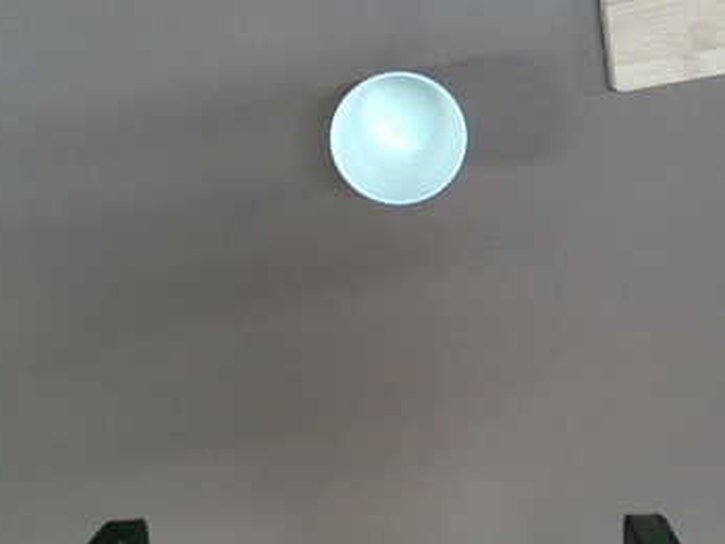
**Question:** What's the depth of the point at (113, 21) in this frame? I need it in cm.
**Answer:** ~52 centimeters

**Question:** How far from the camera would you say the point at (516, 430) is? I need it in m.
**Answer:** ~0.60 meters

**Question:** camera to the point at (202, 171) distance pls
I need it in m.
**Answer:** ~0.55 meters

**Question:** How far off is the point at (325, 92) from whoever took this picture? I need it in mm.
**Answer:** ~526 millimeters

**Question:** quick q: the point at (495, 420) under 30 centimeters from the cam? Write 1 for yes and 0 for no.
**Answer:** 0

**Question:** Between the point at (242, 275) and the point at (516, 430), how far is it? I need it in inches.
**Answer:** ~9 inches

